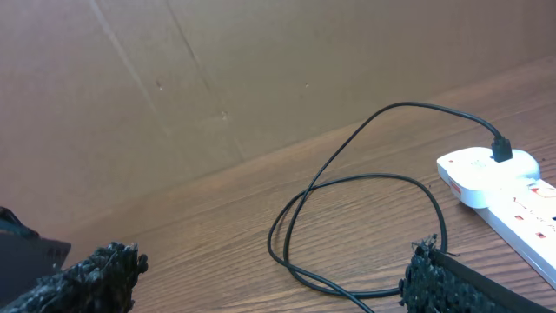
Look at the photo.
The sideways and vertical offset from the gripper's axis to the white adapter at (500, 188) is 0.21 metres right and 0.06 metres down.
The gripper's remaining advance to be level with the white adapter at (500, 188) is 0.15 metres.
